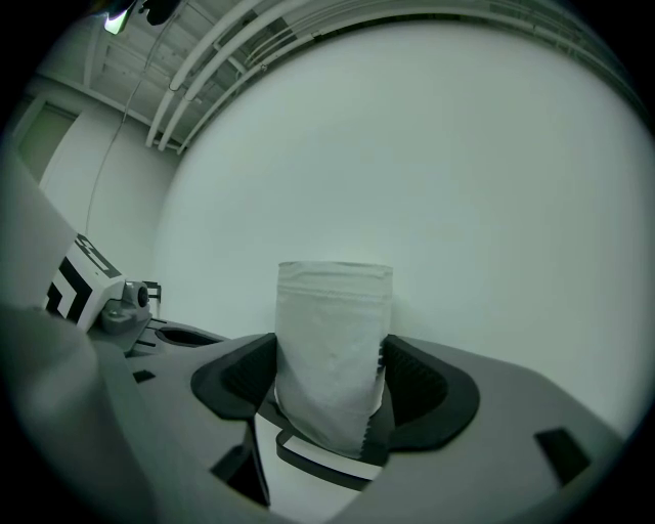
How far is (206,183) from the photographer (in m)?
0.423

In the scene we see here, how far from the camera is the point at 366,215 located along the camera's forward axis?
180mm

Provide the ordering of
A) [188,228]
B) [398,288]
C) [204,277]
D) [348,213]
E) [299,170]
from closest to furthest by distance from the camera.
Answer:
1. [398,288]
2. [348,213]
3. [299,170]
4. [204,277]
5. [188,228]

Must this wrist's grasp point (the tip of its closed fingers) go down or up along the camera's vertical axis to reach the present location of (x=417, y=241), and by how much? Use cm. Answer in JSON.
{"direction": "up", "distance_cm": 7.3}

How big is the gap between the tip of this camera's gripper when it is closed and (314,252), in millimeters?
113

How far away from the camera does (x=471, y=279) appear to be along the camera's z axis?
120 mm

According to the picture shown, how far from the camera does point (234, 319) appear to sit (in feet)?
0.810

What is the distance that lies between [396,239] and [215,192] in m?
0.492

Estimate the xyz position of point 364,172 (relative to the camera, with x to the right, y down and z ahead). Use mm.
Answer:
(50, -119, 192)

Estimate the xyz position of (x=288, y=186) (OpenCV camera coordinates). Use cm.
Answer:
(-7.0, -12.7, 24.8)

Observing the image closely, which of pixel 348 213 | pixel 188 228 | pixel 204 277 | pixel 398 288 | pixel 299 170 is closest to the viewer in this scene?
pixel 398 288

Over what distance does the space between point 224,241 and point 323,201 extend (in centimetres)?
24.5

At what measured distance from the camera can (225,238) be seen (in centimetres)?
30.2

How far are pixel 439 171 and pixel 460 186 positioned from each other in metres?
0.031

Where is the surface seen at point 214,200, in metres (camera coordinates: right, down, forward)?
(-0.326, -0.171, 0.367)

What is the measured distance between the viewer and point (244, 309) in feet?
0.789

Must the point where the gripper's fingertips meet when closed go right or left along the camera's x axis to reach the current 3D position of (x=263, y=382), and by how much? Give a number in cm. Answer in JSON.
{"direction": "left", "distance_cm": 2.8}

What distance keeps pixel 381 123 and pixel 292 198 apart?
0.636 ft

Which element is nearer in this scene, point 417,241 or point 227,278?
point 417,241

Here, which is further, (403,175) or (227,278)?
(227,278)

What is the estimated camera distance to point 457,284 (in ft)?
0.413

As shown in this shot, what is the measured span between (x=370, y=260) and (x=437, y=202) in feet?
0.335

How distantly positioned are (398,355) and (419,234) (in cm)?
12.9

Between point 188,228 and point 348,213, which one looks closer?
point 348,213

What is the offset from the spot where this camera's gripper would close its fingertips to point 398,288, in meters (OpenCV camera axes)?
(0.079, -0.024, 0.044)

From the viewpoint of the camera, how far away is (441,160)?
150 mm

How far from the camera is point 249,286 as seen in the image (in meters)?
0.243
